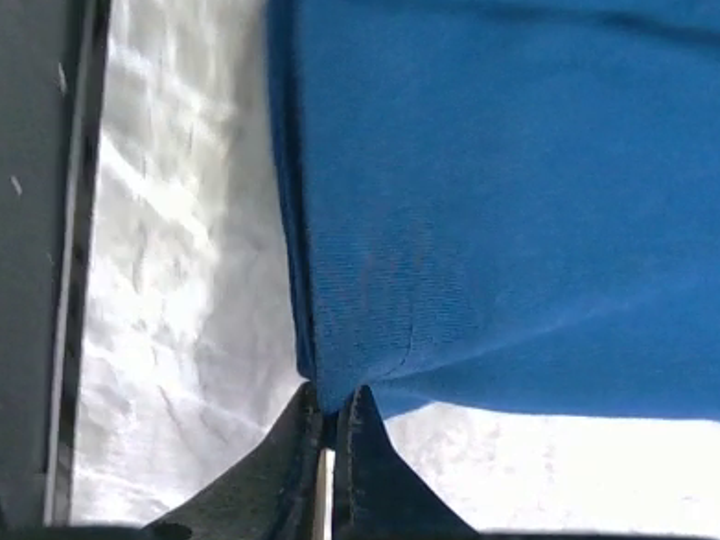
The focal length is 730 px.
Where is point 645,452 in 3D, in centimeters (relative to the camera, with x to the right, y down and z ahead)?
(9.2, 5.9, 23.0)

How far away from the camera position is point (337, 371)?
176 millimetres

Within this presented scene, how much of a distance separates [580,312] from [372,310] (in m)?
0.06

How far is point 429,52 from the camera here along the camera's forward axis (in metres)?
0.16

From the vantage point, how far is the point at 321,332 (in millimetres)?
174

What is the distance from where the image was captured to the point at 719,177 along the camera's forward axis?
0.605 feet

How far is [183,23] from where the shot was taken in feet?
0.51

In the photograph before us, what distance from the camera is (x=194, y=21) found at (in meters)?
0.16

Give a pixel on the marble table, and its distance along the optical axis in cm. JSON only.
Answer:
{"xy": [586, 500], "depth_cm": 23.6}

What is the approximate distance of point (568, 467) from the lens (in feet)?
0.75

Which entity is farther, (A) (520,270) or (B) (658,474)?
(B) (658,474)

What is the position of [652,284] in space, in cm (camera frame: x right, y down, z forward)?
(7.9, 0.4, 19.4)

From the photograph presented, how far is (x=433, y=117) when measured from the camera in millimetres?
169

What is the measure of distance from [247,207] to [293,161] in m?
0.02

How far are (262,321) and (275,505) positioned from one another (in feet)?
0.35

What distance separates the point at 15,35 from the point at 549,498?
0.20 meters
